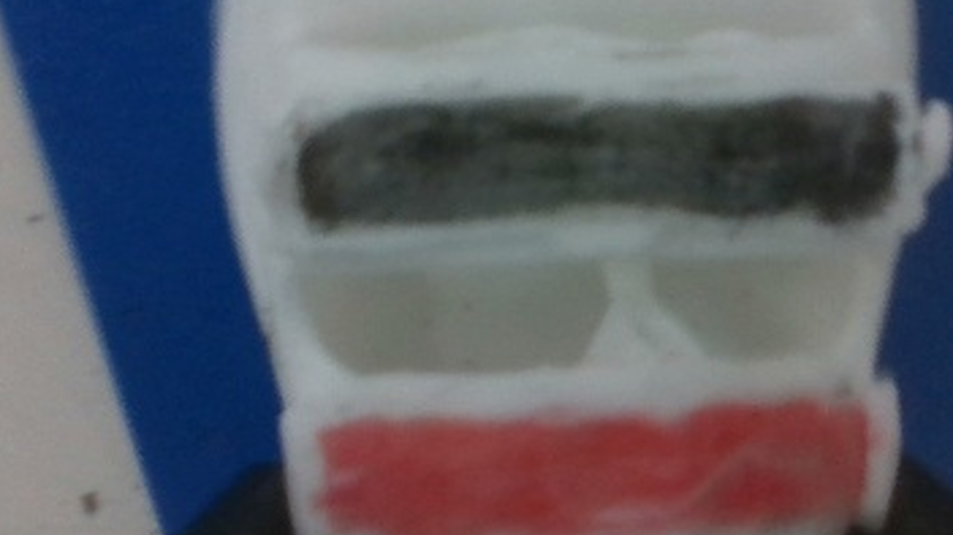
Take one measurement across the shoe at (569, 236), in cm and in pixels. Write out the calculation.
Actual size ≈ 5.3 cm
Edges: (240, 236), (908, 236)
Size in the image = 908 − 240 = 668 px
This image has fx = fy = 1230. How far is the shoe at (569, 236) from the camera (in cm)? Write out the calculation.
Distance = focal length × actual size ÷ size in the image = 1230 × 5.3 ÷ 668 = 9.8 cm
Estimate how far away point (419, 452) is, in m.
0.097
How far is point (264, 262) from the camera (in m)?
0.096
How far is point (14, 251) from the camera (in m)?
0.126
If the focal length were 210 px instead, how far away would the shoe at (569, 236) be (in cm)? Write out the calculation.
Distance = focal length × actual size ÷ size in the image = 210 × 5.3 ÷ 668 = 1.7 cm
